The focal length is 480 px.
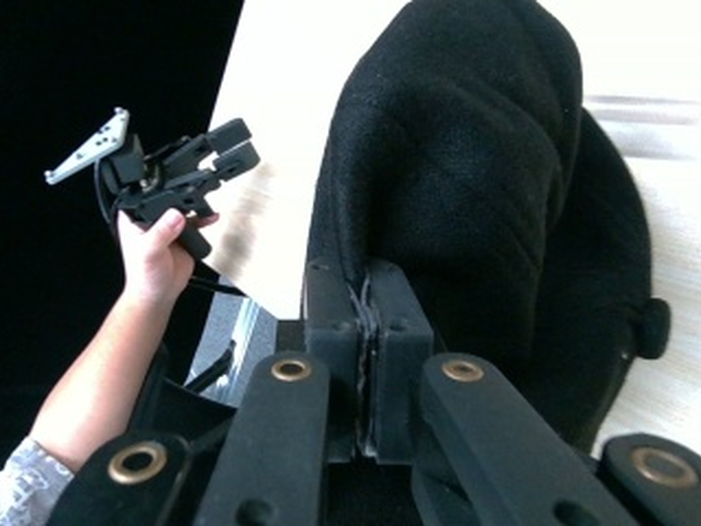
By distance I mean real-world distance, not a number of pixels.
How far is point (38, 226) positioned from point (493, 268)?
4.231 ft

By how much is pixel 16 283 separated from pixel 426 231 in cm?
133.8

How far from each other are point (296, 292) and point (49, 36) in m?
0.994

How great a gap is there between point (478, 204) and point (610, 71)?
202 mm

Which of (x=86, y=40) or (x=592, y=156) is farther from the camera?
(x=86, y=40)

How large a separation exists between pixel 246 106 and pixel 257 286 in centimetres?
22.3

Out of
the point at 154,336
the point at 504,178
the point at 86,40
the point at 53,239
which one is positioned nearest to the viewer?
the point at 504,178

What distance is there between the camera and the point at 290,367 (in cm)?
7.5

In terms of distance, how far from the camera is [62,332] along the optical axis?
49.42 inches

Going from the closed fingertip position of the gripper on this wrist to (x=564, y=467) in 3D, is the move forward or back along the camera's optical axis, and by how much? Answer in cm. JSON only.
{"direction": "back", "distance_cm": 5.7}

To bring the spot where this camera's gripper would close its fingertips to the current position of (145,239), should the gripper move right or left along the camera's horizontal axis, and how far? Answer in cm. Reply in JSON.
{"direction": "left", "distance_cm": 18.8}

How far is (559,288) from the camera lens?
0.226 m

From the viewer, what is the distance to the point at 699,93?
24.1 centimetres

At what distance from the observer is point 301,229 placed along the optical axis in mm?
452

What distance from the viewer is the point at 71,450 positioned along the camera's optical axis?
45.0 cm

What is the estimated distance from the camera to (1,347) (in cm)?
117.4

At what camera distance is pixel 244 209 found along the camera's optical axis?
20.91 inches

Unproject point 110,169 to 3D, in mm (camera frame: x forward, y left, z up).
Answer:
(400, 211, 82)

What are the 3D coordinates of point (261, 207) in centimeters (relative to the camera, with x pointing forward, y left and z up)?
(50.5, 9.6, 6.0)

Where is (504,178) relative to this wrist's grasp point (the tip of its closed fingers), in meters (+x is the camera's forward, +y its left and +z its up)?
(0.014, -0.041, 0.028)

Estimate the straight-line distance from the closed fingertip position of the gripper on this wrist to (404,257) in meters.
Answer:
0.026

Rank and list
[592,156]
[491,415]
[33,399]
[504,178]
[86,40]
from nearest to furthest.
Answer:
[491,415] < [504,178] < [592,156] < [86,40] < [33,399]

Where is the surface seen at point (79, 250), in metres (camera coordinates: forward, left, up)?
(1.204, 0.719, 0.032)

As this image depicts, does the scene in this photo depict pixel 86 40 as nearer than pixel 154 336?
No

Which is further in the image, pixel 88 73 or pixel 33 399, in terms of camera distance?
pixel 33 399

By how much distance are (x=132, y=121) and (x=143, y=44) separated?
19.1 centimetres

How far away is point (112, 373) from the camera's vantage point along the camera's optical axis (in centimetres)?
46.5
